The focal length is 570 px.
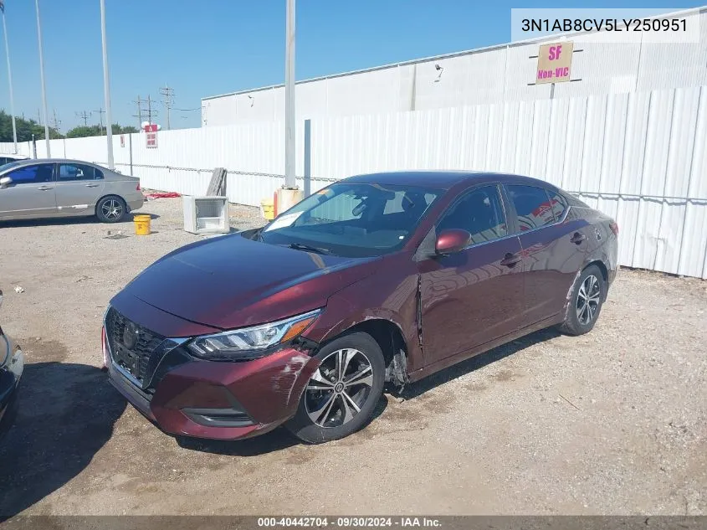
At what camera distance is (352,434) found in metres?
3.77

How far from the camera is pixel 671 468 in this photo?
3430mm

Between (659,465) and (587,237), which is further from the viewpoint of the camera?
(587,237)

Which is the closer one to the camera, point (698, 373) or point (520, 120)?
point (698, 373)

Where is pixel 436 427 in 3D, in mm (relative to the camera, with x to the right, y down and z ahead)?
(568, 1113, 3898)

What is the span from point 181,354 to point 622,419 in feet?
10.00

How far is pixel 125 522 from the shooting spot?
9.52ft

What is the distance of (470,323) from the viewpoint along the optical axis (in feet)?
14.0

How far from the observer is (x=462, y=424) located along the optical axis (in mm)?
3949

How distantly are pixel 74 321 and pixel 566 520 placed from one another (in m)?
5.19

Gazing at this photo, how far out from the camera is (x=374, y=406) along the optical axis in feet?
12.4

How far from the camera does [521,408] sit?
421 centimetres

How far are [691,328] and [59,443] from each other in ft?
19.8

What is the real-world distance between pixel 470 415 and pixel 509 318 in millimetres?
972

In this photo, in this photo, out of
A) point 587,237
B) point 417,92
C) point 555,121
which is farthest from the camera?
point 417,92

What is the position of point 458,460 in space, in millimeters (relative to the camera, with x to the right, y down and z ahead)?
(650, 1202, 3504)

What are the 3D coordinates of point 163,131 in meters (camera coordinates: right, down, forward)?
(-8.03, -5.62, 24.03)

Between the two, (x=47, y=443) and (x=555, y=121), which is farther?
(x=555, y=121)

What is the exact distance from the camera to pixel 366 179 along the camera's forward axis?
509 cm

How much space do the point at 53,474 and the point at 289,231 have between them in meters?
2.40

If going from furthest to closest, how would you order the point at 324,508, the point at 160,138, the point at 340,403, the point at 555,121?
the point at 160,138 > the point at 555,121 > the point at 340,403 > the point at 324,508

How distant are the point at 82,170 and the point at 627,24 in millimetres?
18563

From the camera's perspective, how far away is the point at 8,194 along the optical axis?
12312 mm
